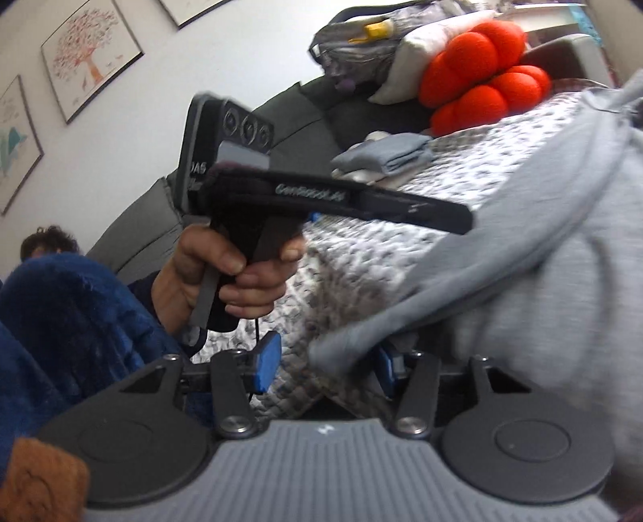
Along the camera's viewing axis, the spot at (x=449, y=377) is 82 mm out.
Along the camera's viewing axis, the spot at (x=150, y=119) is 970 mm out.
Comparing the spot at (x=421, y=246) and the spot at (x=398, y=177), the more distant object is the spot at (x=398, y=177).
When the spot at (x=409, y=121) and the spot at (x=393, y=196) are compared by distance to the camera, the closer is the spot at (x=393, y=196).
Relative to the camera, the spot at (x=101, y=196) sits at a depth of 999 mm.
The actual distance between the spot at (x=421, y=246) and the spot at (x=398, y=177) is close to 337 mm.
